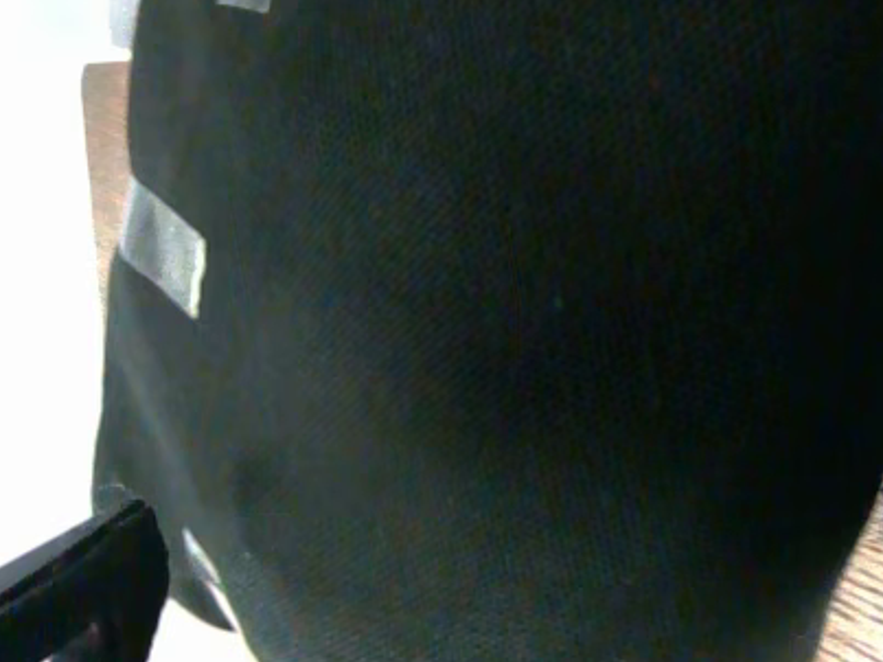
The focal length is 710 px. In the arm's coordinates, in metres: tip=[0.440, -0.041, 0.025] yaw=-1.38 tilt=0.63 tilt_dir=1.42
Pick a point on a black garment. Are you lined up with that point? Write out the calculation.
Black garment: pixel (583, 167)
Spot straight below the gripper: (500, 539)
Gap right in the picture ≈ 0.016 m
Gap up in the picture ≈ 0.050 m
Picture right, in the arm's axes = (cos(yaw), sin(yaw)) = (cos(-1.38), sin(-1.38)) = (0.190, -0.982)
Picture up, in the arm's axes = (-sin(yaw), cos(yaw)) = (0.982, 0.190)
Move = gap right × picture right + gap up × picture up = 0.016 × (0.190, -0.982) + 0.050 × (0.982, 0.190) = (0.052, -0.006) m
Target = tip + move = (0.440, -0.041) + (0.052, -0.006) = (0.492, -0.047) m
Distance to move = √(0.052² + (-0.006)²) = 0.052 m
Lined up (within 0.02 m)? 0.052 ≥ 0.02, so no
